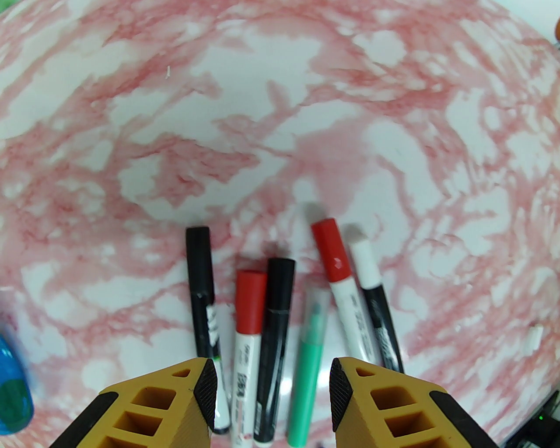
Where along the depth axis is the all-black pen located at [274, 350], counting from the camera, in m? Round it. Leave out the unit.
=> 0.17
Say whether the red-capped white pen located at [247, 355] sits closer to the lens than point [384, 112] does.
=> Yes
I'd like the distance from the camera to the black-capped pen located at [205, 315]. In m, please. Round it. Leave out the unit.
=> 0.16
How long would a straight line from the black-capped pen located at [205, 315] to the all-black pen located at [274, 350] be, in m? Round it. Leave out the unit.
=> 0.05
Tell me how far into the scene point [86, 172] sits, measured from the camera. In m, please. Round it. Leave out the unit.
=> 0.16
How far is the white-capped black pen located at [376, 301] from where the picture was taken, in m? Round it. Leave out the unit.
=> 0.18
